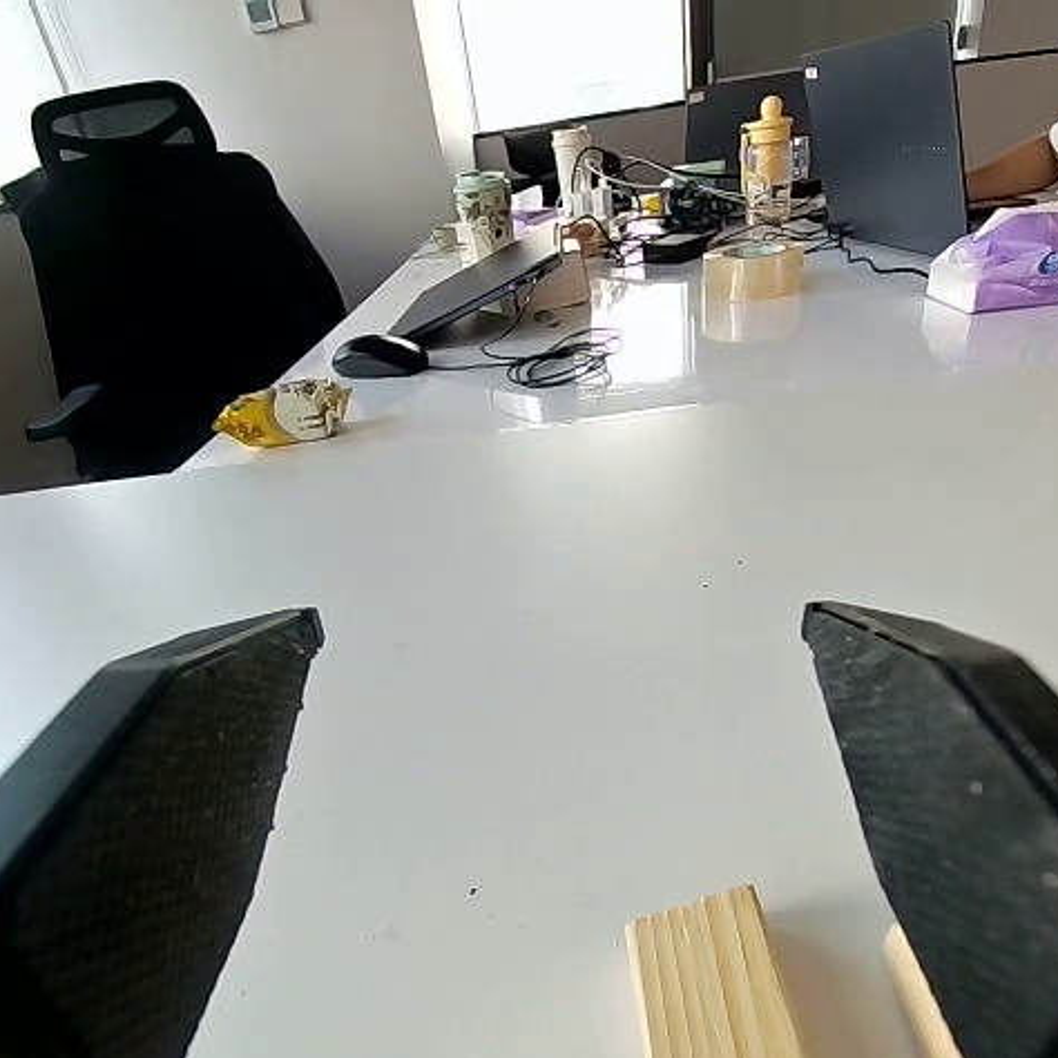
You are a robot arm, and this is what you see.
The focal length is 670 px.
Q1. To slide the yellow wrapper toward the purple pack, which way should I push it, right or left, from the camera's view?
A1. Right

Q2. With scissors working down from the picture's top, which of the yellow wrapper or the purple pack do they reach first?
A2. The purple pack

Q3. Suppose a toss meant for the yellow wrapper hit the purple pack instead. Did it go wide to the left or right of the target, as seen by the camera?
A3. Right

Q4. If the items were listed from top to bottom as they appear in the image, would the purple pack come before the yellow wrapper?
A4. Yes

